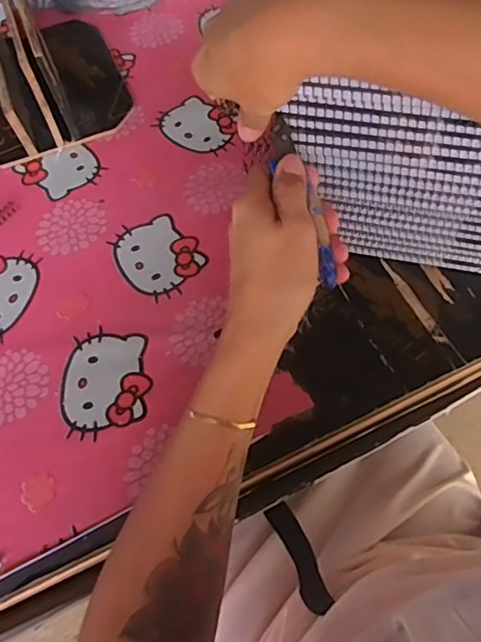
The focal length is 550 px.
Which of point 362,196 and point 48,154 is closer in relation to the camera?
point 362,196

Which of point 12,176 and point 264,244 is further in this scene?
point 12,176

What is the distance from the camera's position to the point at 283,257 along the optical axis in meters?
0.335

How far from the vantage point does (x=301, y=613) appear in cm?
48.4

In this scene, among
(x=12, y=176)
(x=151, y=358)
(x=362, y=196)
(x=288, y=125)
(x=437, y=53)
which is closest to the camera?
(x=437, y=53)

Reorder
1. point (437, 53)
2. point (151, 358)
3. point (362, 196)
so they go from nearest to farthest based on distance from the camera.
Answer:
point (437, 53)
point (362, 196)
point (151, 358)

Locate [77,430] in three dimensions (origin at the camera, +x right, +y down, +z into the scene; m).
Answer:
(-0.130, 0.085, 0.462)

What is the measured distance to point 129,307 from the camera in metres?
0.502

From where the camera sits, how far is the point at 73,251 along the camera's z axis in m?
0.531

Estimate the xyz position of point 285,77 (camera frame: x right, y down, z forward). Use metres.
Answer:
(0.023, -0.125, 0.269)

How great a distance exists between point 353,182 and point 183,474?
0.245 metres

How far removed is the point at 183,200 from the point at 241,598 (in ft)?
1.240

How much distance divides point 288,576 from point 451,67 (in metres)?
0.454

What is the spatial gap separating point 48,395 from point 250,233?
0.791 feet

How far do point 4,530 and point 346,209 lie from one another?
359 mm

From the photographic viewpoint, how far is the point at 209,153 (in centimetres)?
57.4

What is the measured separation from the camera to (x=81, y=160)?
0.576 meters

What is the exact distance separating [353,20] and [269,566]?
1.574 feet

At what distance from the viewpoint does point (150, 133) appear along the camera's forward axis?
587mm

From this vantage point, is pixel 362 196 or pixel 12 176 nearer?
pixel 362 196

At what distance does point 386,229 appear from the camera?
1.523 feet

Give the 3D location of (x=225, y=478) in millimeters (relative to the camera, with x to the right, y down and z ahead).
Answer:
(-8, 91, 340)

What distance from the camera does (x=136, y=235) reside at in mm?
534
